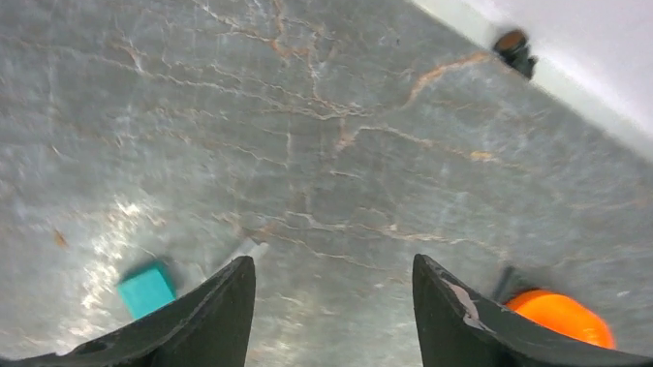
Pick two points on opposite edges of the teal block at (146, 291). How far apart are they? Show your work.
Physical size ~ 2.7 cm
Endpoints: (125, 303), (169, 279)
Size in the image = sqrt((169 - 125)**2 + (303 - 279)**2) = 50 px
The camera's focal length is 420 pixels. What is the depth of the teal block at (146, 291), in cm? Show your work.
Depth = focal length * physical size / size in the image = 420 * 2.7 / 50 = 22.7 cm
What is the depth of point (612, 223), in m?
0.38
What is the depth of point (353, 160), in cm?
29.6
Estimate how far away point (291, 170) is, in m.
0.28
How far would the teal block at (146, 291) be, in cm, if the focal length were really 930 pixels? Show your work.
Depth = focal length * physical size / size in the image = 930 * 2.7 / 50 = 50.2 cm
